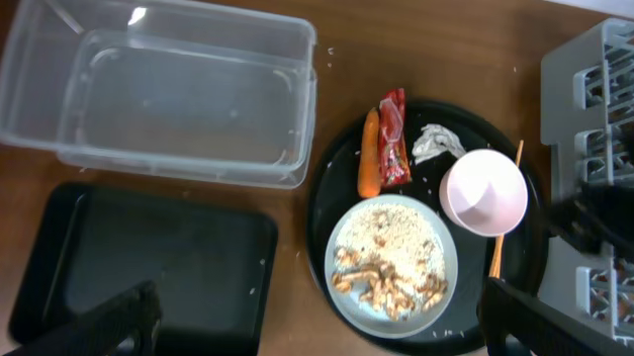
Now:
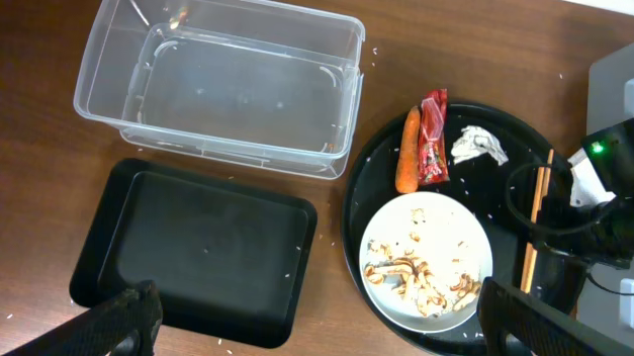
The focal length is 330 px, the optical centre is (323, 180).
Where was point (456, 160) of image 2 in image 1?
[417, 160]
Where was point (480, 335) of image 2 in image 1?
[450, 333]
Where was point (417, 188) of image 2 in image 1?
[379, 191]
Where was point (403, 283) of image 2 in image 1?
[371, 289]
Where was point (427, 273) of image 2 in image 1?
[394, 277]
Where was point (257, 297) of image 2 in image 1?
[221, 317]
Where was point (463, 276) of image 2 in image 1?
[430, 276]
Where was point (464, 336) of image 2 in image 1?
[434, 335]
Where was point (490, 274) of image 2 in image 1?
[456, 272]
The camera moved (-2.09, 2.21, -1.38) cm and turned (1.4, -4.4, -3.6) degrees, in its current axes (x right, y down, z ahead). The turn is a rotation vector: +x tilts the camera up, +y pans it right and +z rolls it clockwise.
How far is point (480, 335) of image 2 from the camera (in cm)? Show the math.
Match in image 1: (450, 333)
Lens distortion: small
Without the rotation = (450, 333) rotated by (-1.4, 4.4, 3.6) degrees = (471, 357)
Disparity in y = 357 - 335 = 22 px
Pixels from centre = 357 - 180 = 177 px
Depth = (focal length × move down - pixels from centre × move ahead) / disparity = (330 × 2.21 - 177 × (-1.38)) / 22 = (729.3 - (-244.26)) / 22 = 973.56 / 22 = 44.3 cm
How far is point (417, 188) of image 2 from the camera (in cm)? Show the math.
Match in image 1: (379, 191)
Lens distortion: small
Without the rotation = (379, 191) rotated by (-1.4, 4.4, 3.6) degrees = (404, 204)
Disparity in y = 204 - 188 = 16 px
Pixels from centre = 204 - 180 = 24 px
Depth = (focal length × move down - pixels from centre × move ahead) / disparity = (330 × 2.21 - 24 × (-1.38)) / 16 = (729.3 - (-33.12)) / 16 = 762.42 / 16 = 47.7 cm
